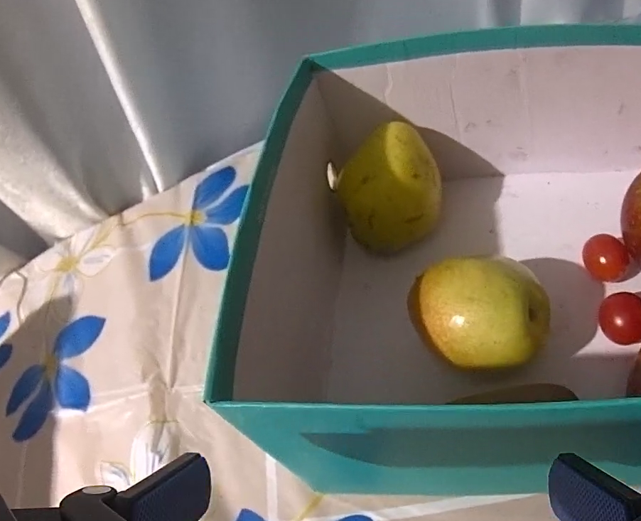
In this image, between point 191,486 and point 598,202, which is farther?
point 598,202

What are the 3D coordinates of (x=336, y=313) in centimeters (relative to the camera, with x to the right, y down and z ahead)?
(0.9, 3.0, 30.1)

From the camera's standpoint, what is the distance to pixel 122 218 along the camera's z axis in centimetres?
43.5

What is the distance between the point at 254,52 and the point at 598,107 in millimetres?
248

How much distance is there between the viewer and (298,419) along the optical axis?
0.157m

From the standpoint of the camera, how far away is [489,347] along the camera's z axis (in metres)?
0.214

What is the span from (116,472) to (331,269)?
17.6 centimetres

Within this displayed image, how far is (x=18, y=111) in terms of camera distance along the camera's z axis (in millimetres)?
333

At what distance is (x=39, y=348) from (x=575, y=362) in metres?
0.374

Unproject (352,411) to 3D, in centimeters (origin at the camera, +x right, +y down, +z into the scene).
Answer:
(0.9, 4.2, 14.5)

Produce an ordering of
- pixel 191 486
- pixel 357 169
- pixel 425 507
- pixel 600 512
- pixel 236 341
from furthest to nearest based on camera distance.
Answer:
1. pixel 357 169
2. pixel 425 507
3. pixel 236 341
4. pixel 191 486
5. pixel 600 512

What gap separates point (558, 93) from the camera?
0.274 metres

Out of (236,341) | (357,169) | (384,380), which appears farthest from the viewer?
(357,169)

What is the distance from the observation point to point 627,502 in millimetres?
85

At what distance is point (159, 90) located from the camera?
1.209ft

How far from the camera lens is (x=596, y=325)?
248 millimetres

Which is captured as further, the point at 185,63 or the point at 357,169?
the point at 185,63

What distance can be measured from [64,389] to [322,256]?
20.9 cm

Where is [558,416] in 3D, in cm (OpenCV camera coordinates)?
(6.4, 4.1, 12.9)

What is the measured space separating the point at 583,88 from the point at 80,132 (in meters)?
0.348

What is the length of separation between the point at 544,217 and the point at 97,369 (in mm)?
307

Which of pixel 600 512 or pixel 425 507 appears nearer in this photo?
pixel 600 512

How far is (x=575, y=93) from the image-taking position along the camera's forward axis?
10.70 inches
